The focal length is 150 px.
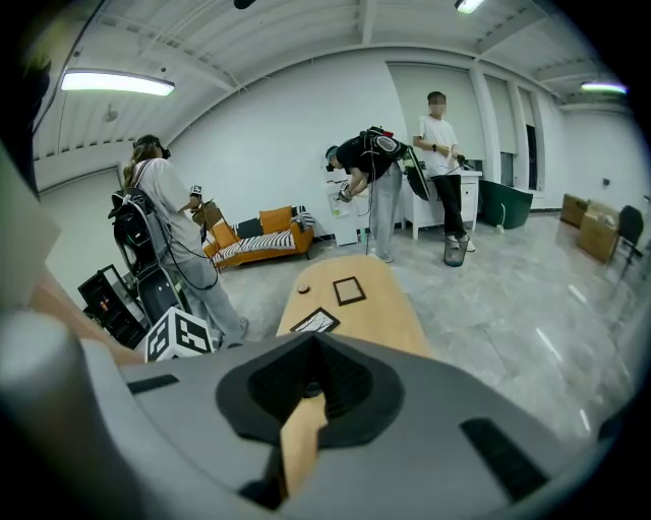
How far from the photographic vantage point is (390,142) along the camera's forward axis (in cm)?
87.9

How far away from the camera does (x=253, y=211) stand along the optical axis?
2239 mm

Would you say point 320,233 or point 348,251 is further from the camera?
point 320,233

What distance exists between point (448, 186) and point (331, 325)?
170.4cm

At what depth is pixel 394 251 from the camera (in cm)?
160.7

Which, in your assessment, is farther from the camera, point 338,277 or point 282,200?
point 282,200

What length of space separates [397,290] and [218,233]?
8.787 ft

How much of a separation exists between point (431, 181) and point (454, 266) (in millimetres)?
958

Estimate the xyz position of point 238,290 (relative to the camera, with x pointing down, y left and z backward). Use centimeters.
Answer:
(37.6, 97.9, -170.5)

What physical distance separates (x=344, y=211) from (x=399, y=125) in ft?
4.484

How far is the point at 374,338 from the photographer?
16.51 inches

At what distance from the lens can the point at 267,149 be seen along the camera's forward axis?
177.7cm

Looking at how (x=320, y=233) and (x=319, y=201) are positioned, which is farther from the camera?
(x=320, y=233)

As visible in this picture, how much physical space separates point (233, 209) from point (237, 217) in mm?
150

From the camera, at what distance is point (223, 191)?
2.119 metres

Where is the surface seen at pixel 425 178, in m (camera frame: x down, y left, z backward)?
(-0.889, -1.149, -1.356)

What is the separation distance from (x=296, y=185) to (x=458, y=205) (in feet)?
6.483

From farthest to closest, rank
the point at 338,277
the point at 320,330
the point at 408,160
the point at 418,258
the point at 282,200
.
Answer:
the point at 282,200, the point at 418,258, the point at 408,160, the point at 338,277, the point at 320,330

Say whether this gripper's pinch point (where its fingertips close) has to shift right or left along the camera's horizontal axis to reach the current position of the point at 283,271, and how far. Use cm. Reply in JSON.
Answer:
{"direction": "left", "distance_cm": 44.0}

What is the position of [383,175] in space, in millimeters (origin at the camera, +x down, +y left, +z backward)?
(-686, -518, -1094)

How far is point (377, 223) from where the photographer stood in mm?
1316

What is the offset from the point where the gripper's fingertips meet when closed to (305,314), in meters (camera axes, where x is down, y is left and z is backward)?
(0.161, 0.049, -0.473)

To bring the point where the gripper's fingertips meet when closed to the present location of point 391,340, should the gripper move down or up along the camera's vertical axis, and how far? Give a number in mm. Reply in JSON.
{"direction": "down", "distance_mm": 185}

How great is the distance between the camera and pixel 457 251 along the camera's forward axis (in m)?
1.127

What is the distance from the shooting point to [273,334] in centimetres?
105.3

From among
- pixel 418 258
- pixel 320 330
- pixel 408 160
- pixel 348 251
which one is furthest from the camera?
pixel 348 251

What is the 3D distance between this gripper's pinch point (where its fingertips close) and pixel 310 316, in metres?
0.477
